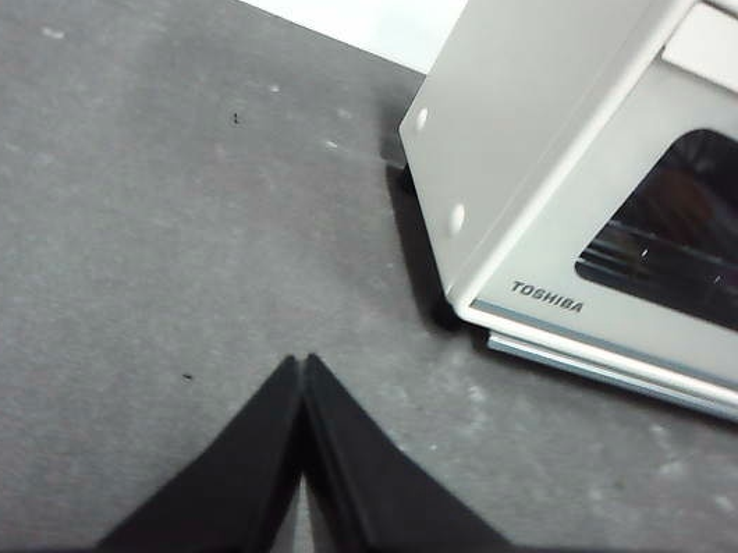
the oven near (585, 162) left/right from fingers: Right 12.3cm.
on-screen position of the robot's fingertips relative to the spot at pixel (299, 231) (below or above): Below.
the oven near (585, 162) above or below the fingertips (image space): Above.
